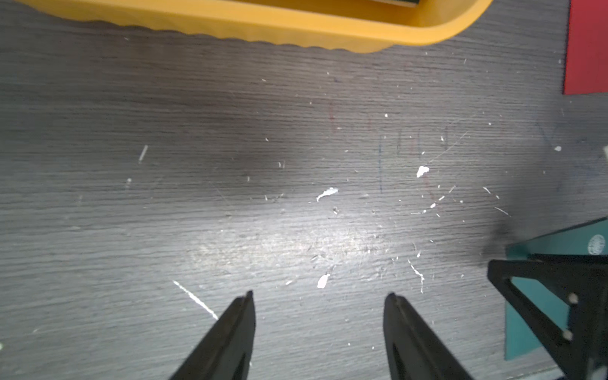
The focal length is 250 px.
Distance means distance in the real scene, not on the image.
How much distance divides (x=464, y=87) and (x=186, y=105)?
0.632 feet

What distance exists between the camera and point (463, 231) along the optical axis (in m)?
0.21

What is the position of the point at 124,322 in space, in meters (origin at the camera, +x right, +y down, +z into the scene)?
(-0.108, 0.074, 0.163)

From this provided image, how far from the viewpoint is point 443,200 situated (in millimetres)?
196

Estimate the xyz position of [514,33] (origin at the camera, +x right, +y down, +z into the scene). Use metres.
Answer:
(0.161, -0.113, 0.181)

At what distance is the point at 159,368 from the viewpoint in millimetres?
173

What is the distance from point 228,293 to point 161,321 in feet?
0.14

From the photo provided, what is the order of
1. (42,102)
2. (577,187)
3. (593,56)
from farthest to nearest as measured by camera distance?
(577,187)
(593,56)
(42,102)

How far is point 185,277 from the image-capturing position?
165mm

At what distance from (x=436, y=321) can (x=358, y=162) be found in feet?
0.48

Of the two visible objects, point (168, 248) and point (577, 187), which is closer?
point (168, 248)

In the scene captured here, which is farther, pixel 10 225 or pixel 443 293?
pixel 443 293

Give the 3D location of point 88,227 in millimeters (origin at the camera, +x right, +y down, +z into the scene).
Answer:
(-120, 19, 148)

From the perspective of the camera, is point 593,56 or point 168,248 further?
point 593,56

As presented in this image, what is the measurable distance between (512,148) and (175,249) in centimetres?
26.1

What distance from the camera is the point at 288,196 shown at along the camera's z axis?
0.554 feet

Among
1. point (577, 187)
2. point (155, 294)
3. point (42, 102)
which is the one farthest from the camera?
point (577, 187)

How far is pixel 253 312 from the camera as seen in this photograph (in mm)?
103

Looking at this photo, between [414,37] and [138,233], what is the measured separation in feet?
0.57

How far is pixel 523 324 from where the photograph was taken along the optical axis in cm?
24.0

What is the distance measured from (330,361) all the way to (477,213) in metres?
0.16

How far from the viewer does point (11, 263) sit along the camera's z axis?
0.474 feet

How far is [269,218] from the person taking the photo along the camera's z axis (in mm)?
169
